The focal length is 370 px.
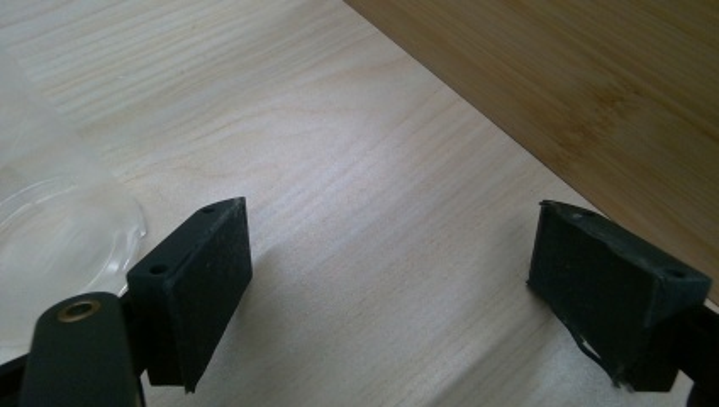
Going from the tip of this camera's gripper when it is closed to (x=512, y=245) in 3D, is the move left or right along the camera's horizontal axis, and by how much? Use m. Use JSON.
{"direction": "right", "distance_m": 0.036}

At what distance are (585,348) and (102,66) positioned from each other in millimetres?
192

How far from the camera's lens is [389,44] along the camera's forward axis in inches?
5.85

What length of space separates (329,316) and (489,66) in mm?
91

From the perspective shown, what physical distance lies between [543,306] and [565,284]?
0.02 m

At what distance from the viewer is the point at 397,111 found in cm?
13.2

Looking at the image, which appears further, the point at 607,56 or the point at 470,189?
the point at 470,189

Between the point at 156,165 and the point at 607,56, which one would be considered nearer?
the point at 607,56

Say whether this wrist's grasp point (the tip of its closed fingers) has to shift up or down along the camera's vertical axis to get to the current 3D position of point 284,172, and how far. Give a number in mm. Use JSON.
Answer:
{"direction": "up", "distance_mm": 18}

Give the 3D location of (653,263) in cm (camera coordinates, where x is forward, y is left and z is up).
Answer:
(6.3, -5.1, -1.0)

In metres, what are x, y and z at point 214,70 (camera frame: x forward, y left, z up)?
(0.143, 0.057, 0.052)

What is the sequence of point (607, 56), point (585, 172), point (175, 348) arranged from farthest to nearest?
point (585, 172) > point (607, 56) > point (175, 348)

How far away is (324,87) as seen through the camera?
0.14 meters

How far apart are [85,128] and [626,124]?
0.556 feet

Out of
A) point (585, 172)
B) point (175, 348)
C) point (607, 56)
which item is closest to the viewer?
point (175, 348)

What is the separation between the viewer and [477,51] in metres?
0.12

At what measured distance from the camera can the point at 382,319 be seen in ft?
0.32

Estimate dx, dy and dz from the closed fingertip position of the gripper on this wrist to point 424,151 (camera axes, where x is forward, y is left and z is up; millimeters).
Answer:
(10, -12, 25)

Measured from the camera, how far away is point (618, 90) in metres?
0.09

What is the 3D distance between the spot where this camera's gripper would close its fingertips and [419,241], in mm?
10

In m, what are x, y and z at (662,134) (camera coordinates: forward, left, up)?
(0.087, -0.072, 0.016)

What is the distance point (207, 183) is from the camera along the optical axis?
0.12m

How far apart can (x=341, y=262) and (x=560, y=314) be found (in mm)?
56

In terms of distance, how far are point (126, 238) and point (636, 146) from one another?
0.14m

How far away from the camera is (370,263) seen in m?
0.11

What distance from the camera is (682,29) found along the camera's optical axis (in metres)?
0.07
